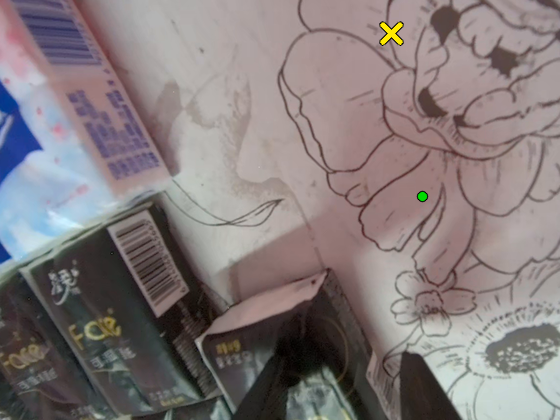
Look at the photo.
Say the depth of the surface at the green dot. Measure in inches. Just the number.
3.5

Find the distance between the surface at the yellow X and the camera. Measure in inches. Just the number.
3.1

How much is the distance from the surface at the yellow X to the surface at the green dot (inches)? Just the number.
1.7

